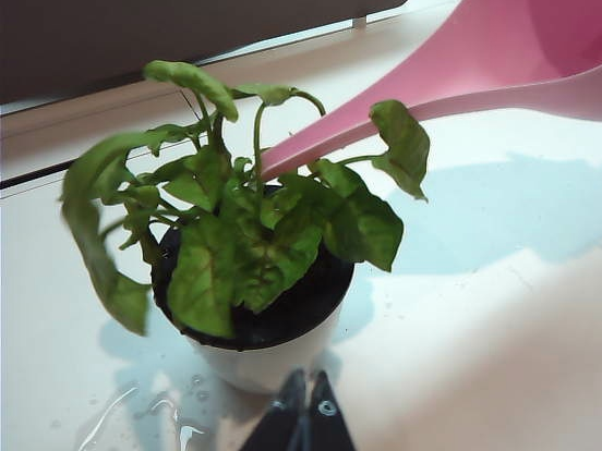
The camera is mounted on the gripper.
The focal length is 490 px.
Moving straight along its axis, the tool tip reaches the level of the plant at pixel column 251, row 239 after 138 mm.
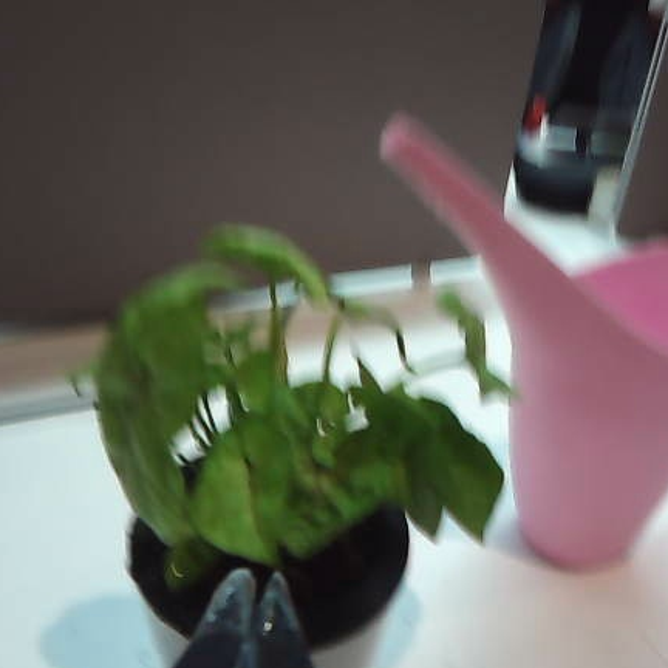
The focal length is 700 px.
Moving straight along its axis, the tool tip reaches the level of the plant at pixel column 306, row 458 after 140 mm.
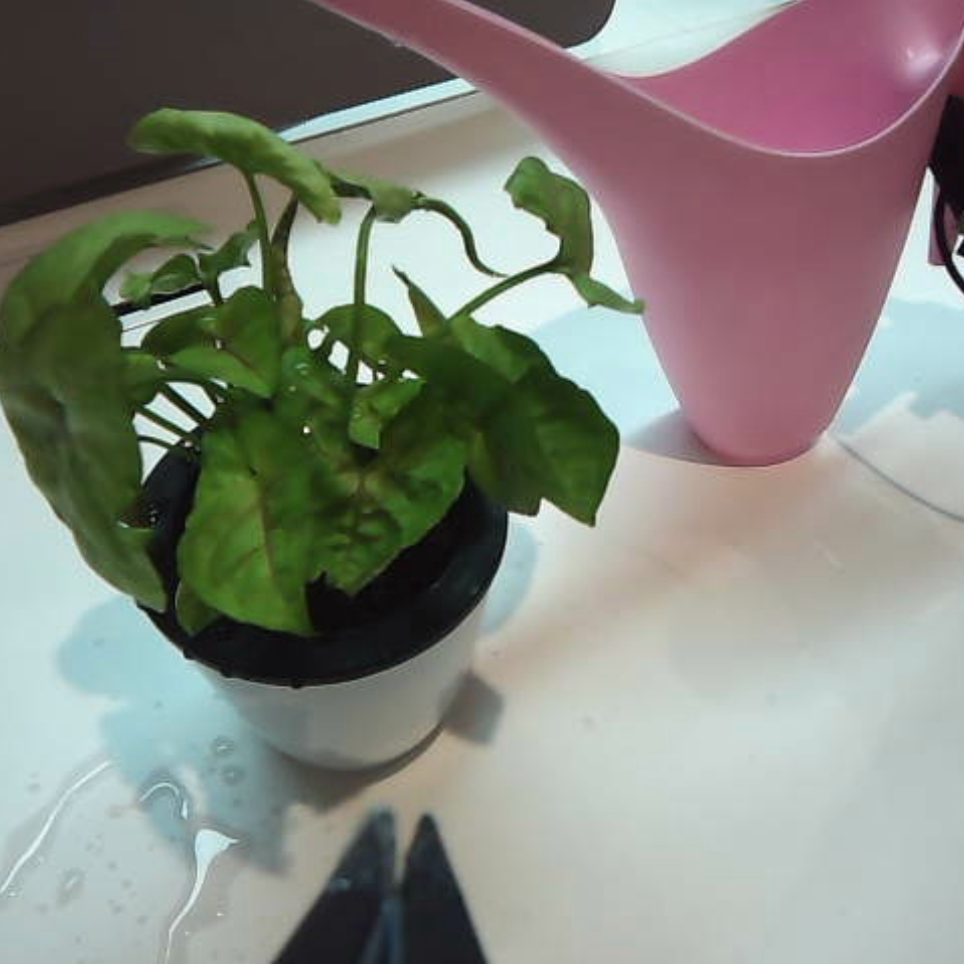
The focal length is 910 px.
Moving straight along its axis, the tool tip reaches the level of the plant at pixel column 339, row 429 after 154 mm.
